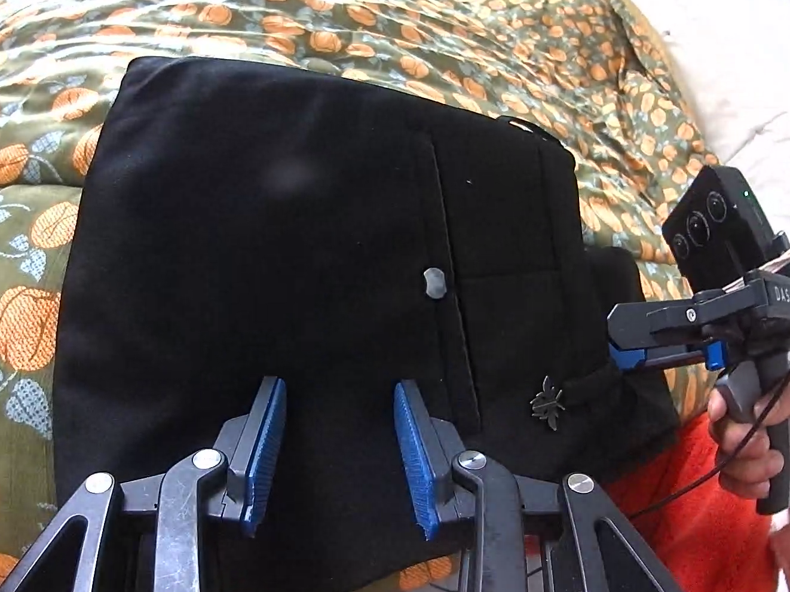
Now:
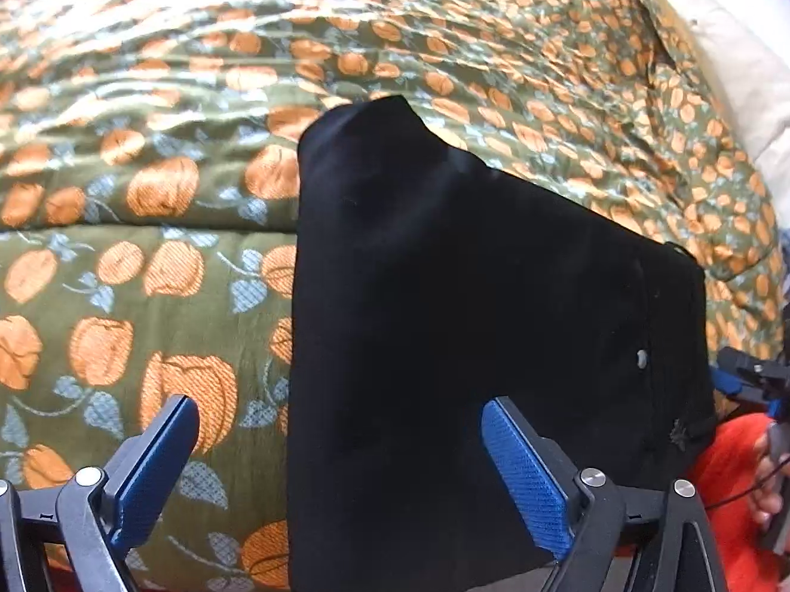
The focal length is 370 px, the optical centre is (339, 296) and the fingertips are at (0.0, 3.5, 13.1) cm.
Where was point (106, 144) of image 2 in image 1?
[58, 101]
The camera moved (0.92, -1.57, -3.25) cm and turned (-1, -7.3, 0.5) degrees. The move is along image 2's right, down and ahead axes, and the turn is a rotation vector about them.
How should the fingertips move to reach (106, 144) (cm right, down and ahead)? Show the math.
Same point in image 1: (58, 101)
Lens distortion: too large to triangulate
Depth by eye ~ 21.3 cm
Right of the camera ~ -16.9 cm
Down from the camera ~ -11.1 cm
From the fingertips = (right, down, depth) - fingertips = (-16.9, -11.1, 21.3) - (0.0, 3.5, 13.1) = (-16.9, -14.6, 8.2) cm
Between the fingers? no
